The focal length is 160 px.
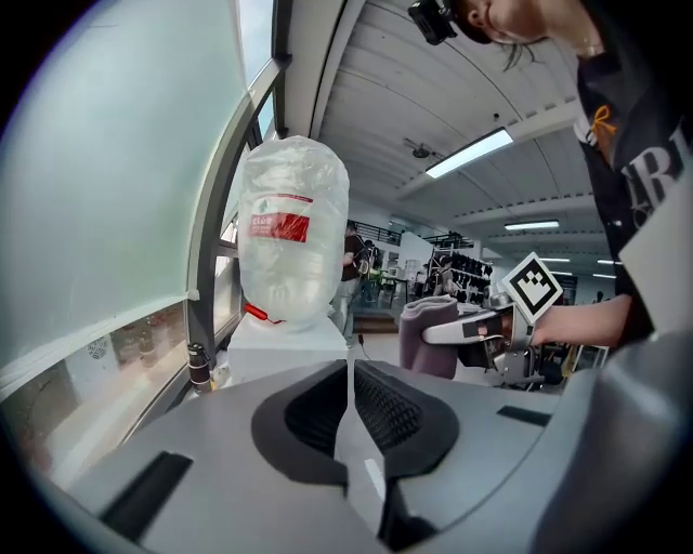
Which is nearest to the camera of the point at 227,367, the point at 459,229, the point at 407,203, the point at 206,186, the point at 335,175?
the point at 335,175

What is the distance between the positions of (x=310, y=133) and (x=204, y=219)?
6.155 feet

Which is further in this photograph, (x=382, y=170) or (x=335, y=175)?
(x=382, y=170)

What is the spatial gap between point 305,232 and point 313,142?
0.732 ft

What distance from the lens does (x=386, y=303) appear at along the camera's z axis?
3.95m

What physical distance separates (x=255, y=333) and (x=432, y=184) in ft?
11.02

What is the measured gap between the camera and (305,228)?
0.34m

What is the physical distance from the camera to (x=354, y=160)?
2.37m

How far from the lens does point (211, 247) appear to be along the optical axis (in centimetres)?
65.0

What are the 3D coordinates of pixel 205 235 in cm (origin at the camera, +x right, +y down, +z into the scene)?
(-69.0, -21.5, 62.8)

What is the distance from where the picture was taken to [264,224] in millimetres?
323

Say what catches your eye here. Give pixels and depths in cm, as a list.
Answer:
- cloth (429, 360): 18.6 cm
- dispenser (287, 330): 38.9 cm

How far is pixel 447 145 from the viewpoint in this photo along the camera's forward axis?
5.204 feet

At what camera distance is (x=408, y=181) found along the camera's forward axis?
2677mm

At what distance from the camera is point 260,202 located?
326 mm

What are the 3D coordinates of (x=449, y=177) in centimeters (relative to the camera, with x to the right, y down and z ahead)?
(168.0, -169.5, 220.8)

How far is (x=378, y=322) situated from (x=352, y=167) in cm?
282.8

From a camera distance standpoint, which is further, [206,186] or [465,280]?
[465,280]
